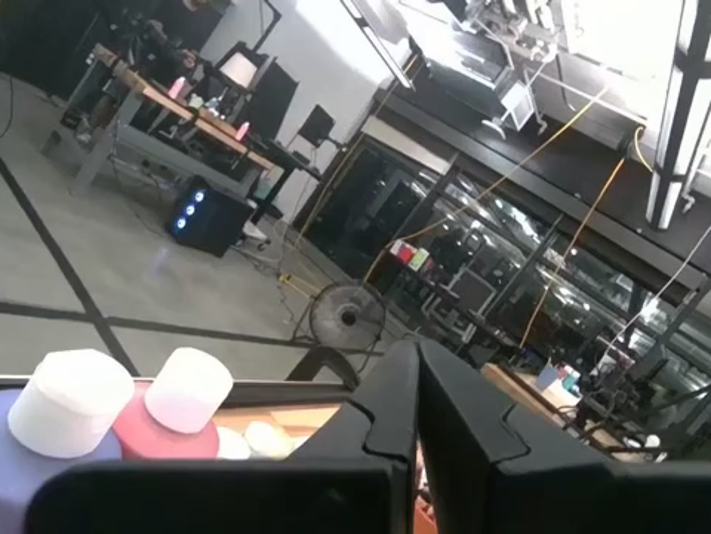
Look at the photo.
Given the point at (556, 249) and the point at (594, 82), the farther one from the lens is the point at (556, 249).
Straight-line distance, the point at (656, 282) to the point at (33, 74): 5.02 m.
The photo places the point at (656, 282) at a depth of 3.62 m.
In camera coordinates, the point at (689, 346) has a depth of 3.39 m.
